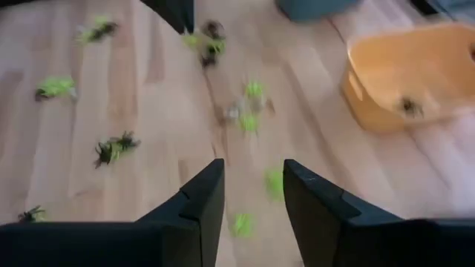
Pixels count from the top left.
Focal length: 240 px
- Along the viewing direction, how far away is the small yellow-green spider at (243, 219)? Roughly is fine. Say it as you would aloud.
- Twenty-four centimetres
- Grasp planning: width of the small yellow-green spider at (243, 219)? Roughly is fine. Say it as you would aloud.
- Two centimetres
